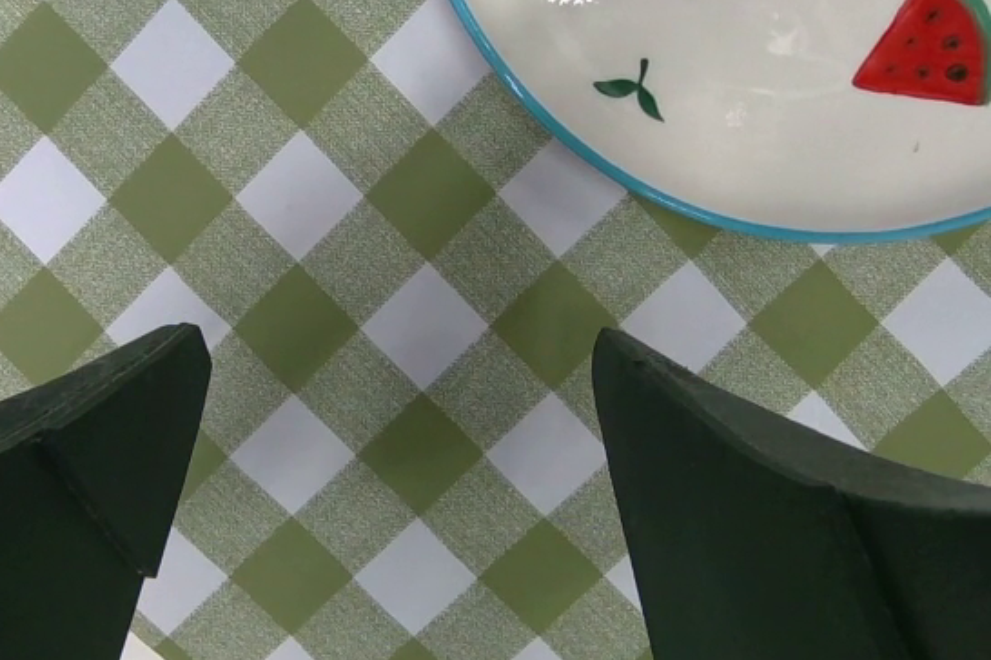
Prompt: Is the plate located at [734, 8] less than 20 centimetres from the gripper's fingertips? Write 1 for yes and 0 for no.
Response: 1

